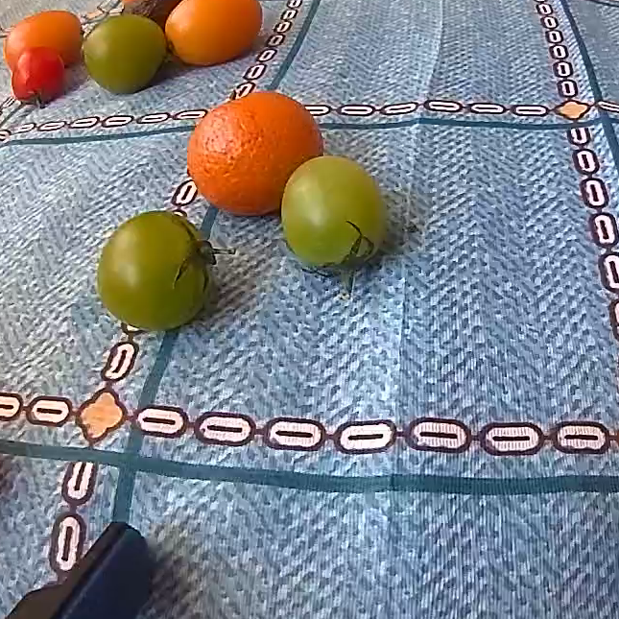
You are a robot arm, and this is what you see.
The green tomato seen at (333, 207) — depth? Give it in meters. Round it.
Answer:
0.14 meters
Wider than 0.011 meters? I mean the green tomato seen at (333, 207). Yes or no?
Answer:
yes
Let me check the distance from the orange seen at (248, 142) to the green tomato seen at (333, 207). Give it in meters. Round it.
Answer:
0.03 meters
